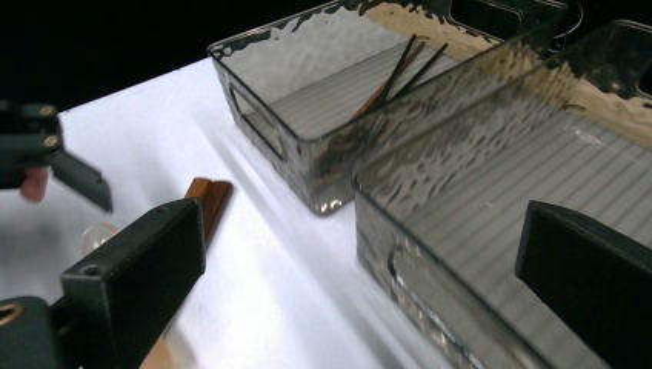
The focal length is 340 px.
Of the spot at pixel <48, 275> and the spot at pixel <365, 249>, nearest the camera position is the spot at pixel <365, 249>.
Between the spot at pixel <399, 163> and the spot at pixel <19, 236>, the one lying at greater depth is the spot at pixel <19, 236>.
The spot at pixel <494, 243> sits 8.6 in from the camera.
